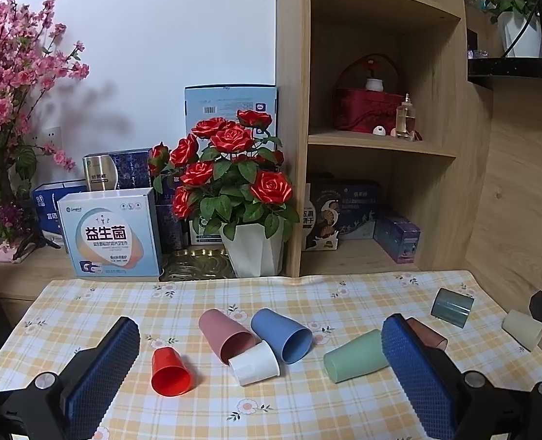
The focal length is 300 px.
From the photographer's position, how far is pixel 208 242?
0.961m

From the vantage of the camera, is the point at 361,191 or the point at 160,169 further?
the point at 361,191

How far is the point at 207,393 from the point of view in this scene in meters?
0.415

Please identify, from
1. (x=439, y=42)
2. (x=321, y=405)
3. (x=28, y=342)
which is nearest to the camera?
(x=321, y=405)

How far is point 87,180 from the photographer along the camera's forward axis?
2.505 ft

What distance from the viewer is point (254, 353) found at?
43.9 centimetres

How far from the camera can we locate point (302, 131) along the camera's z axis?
600 mm

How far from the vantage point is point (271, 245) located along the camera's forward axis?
2.317 feet

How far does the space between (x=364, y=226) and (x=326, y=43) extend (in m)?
0.638

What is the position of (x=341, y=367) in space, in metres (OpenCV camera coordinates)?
(0.114, 0.232, 0.424)

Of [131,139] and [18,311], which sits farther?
[131,139]

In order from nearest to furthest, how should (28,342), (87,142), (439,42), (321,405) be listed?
(321,405) → (28,342) → (439,42) → (87,142)

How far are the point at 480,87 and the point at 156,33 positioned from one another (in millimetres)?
979

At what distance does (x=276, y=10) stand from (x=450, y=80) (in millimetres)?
568

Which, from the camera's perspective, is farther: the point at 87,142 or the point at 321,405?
the point at 87,142

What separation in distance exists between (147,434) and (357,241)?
2.885 feet

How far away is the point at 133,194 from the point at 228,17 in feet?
2.079

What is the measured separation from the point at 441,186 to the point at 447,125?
17.1 cm

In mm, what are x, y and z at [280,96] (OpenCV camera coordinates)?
(28, -349, 795)

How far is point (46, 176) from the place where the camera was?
2.952 ft

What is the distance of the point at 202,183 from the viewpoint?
55.9cm

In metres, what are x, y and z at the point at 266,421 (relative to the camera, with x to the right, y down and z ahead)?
(-0.004, 0.298, 0.371)

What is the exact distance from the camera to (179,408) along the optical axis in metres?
0.381
